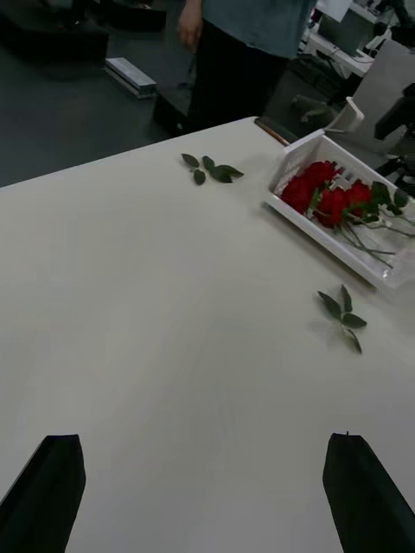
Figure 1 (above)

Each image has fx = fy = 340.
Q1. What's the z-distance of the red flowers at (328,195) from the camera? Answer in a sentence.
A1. Measured from the camera, the red flowers at (328,195) is 73.3 centimeters away.

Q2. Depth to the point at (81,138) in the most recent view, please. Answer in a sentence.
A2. Relative to the camera, the point at (81,138) in the most recent view sits at a depth of 193.1 centimeters.

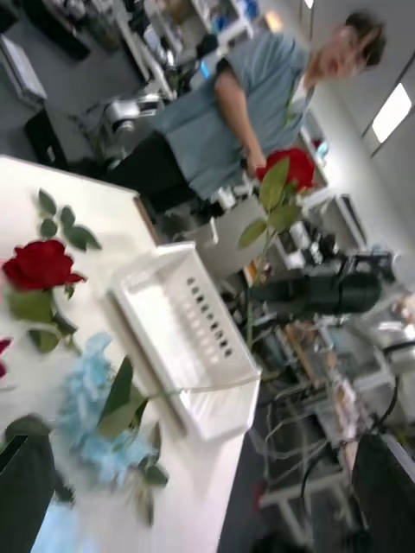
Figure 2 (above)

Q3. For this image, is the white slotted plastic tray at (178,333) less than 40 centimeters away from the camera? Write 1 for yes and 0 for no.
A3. 0

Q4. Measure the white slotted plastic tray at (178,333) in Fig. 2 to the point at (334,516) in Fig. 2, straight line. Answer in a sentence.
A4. The segment joining the white slotted plastic tray at (178,333) in Fig. 2 and the point at (334,516) in Fig. 2 has a length of 299.4 centimeters.

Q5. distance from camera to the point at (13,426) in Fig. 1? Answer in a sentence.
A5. The estimated depth of the point at (13,426) in Fig. 1 from the camera is 33.1 centimeters.

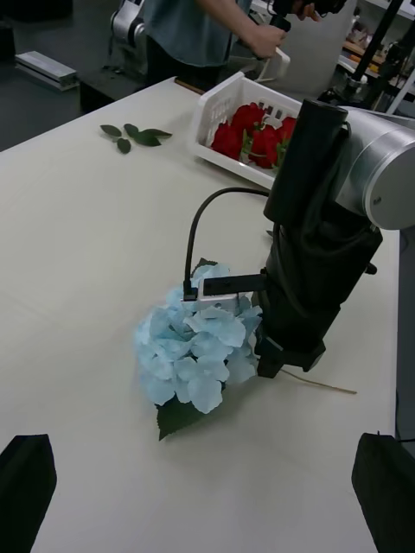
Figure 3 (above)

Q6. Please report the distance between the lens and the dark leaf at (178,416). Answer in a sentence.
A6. The distance from the camera to the dark leaf at (178,416) is 34.0 centimeters.

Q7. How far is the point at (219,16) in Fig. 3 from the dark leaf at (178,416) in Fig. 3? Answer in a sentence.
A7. The estimated distance from the dark leaf at (178,416) in Fig. 3 to the point at (219,16) in Fig. 3 is 100.5 centimeters.

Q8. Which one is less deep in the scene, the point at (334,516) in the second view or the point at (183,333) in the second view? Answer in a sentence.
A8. Between the point at (334,516) in the second view and the point at (183,333) in the second view, the one closer to the camera is the point at (183,333) in the second view.

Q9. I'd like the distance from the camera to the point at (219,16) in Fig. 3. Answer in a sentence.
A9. The point at (219,16) in Fig. 3 is at a depth of 89.5 centimeters.

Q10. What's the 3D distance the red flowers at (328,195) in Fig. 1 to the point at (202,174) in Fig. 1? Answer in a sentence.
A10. The distance separating the red flowers at (328,195) in Fig. 1 and the point at (202,174) in Fig. 1 is roughly 27.7 centimeters.

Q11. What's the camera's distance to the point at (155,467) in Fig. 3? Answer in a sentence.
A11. The range from the camera to the point at (155,467) in Fig. 3 is 33.1 centimeters.

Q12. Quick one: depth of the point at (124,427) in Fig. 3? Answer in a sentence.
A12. The estimated depth of the point at (124,427) in Fig. 3 from the camera is 34.7 centimeters.

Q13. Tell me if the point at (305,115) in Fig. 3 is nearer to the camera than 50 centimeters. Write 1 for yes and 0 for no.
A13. 1

